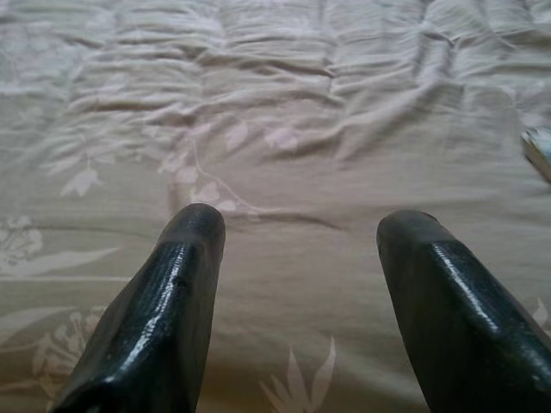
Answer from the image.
Question: checking depth order, pixel column 487, row 278 or pixel column 539, row 109 nearer the camera?
Answer: Pixel column 487, row 278.

Question: I need the actual distance from pixel column 95, row 84 to pixel column 531, row 148, not the on-screen one. Answer in mm.
Answer: ~444 millimeters.

Question: Which is further into the scene, pixel column 531, row 148 or pixel column 95, row 84?
Answer: Pixel column 95, row 84.

Question: Need to know if pixel column 277, row 46 is further from the camera than pixel column 545, row 259.
Answer: Yes.

Question: What depth would a depth sensor at the camera report for pixel column 105, row 137? Answer in mm.
Answer: ~327 millimeters.

Question: How much is the distance from pixel column 539, row 109 to pixel column 105, row 137? Answer in mm.
Answer: ~428 millimeters.

